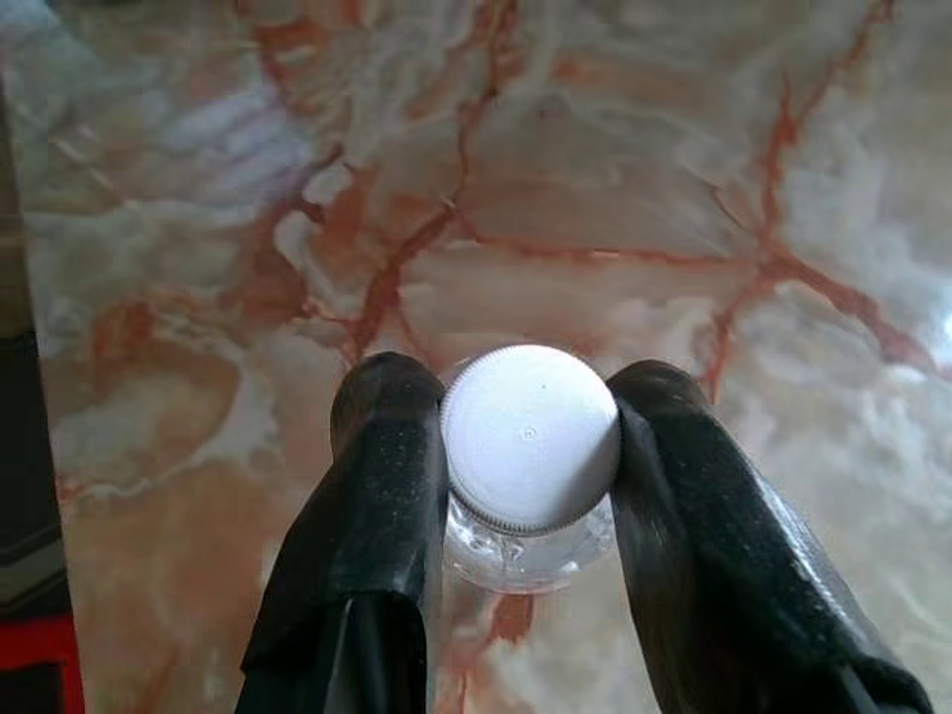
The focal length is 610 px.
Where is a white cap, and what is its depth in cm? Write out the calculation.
Pixel: (530, 415)
Endpoints: (531, 345), (531, 533)
Span in the image = 533 − 345 = 188 px
Actual span ≈ 2.8 cm
Depth = focal length × actual span ÷ span in the image = 610 × 2.8 ÷ 188 = 9.1 cm
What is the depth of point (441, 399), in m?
0.10
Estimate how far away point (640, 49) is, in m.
0.33
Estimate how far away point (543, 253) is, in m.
0.28
